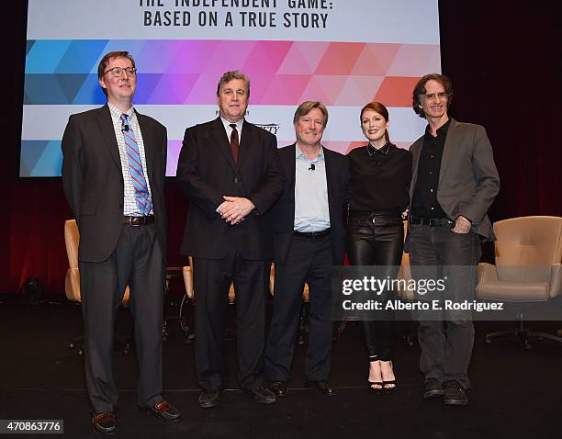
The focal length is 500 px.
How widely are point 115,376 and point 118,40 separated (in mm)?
3444

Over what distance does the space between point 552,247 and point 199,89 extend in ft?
11.9

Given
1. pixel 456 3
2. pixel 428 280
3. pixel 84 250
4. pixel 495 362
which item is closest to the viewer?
pixel 84 250

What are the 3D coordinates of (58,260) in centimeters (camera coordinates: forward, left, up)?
(619, 275, -50)

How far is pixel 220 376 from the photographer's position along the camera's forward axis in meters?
2.67

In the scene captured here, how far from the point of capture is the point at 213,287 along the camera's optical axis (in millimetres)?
2627

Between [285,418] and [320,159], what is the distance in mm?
1428

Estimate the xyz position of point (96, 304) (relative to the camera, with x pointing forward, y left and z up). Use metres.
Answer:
(2.35, 0.86, -0.40)

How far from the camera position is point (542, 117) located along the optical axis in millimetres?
6223

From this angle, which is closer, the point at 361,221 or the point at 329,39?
the point at 361,221

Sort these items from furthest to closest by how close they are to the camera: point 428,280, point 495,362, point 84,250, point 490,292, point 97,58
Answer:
1. point 97,58
2. point 490,292
3. point 495,362
4. point 428,280
5. point 84,250

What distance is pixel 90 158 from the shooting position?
2363mm

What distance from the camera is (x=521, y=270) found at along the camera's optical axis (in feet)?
14.7

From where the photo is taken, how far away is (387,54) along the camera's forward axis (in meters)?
5.21

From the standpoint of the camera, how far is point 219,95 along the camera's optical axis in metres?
2.74

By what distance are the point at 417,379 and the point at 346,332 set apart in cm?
149

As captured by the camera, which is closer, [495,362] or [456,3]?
[495,362]

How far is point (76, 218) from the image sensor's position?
2.38 meters

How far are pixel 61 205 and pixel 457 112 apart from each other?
5.02m

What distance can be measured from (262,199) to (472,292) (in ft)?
4.10

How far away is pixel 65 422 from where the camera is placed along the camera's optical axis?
7.82 ft

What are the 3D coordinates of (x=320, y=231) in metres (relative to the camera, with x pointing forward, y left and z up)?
(2.86, -0.23, -0.07)

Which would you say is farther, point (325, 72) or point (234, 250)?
point (325, 72)
